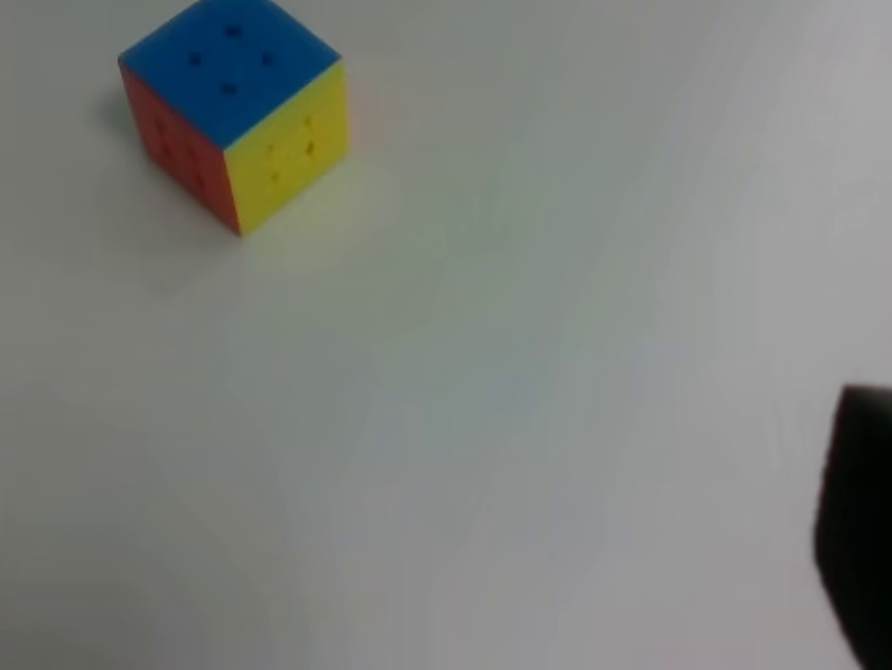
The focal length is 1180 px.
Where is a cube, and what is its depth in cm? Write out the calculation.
Pixel: (234, 89)
Edges: (176, 19), (306, 184)
Apparent size = √((306 − 176)² + (184 − 19)²) = 210 px
Physical size ≈ 7.4 cm
Distance = focal length × physical size / apparent size = 1180 × 7.4 / 210 = 41.6 cm
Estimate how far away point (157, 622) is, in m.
0.355
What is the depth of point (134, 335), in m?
0.406
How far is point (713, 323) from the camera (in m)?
0.407
